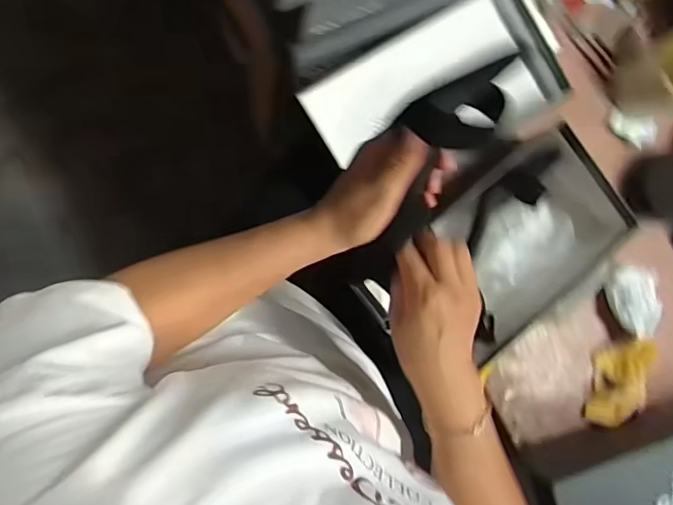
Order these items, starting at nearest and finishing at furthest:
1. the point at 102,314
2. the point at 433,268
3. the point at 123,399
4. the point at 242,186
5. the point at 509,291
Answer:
the point at 123,399, the point at 102,314, the point at 433,268, the point at 509,291, the point at 242,186

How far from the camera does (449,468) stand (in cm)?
41.6

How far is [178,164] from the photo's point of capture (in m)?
0.92

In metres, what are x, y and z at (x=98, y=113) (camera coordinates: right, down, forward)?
(-0.435, -0.255, 0.914)

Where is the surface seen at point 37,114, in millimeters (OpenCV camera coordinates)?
(-690, -320, 1153)

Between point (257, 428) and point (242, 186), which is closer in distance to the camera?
point (257, 428)

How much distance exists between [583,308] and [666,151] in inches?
9.67

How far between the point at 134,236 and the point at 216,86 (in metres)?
0.34

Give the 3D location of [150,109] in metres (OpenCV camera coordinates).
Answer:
(-0.334, -0.258, 0.898)

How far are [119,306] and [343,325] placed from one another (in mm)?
297

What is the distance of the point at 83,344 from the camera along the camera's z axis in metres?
0.28

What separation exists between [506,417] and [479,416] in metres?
0.26

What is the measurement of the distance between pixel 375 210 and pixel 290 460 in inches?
6.97

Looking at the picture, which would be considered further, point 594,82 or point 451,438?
point 594,82

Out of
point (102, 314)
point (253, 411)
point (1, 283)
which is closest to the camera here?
point (253, 411)

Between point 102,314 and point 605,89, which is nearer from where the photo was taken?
point 102,314

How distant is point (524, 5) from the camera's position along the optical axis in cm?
61.4

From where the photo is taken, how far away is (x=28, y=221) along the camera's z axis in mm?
1203

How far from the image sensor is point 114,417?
9.42 inches

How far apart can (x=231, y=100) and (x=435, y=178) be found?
0.56 metres

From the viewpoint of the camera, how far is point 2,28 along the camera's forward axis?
1.06 m

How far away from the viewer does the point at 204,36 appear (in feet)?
2.71

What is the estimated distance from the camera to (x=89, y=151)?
3.093ft
